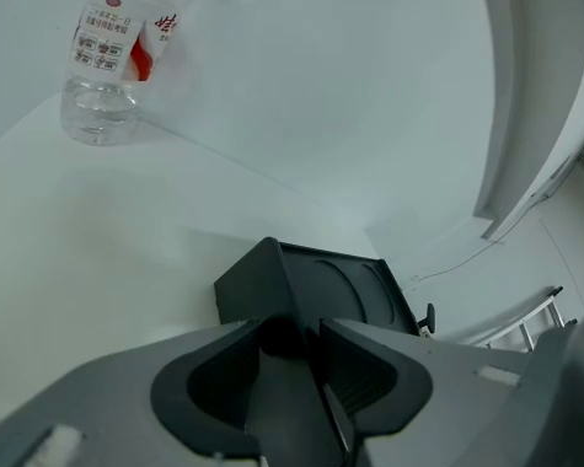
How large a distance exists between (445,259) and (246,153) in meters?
1.917

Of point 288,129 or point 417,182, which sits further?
point 417,182

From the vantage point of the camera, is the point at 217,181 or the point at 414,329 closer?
the point at 414,329

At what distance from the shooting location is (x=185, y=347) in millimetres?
59

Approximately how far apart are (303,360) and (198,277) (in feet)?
0.359

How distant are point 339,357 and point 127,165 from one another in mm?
234

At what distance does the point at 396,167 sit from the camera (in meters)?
0.414

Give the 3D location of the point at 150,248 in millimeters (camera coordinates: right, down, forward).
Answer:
(-113, 12, 127)

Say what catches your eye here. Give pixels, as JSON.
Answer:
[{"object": "bottle", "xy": [118, 57]}]

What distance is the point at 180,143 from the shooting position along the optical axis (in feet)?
0.705

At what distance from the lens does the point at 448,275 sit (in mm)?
1501

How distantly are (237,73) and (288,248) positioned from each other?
22.5 cm

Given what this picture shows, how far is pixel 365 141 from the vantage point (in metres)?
0.328

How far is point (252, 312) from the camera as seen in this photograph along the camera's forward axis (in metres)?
0.110

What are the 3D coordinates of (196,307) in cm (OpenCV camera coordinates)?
(-7.5, 5.9, 13.0)

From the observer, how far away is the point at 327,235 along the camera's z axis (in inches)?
15.49

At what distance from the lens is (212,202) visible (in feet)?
0.672

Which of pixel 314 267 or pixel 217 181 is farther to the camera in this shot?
pixel 217 181
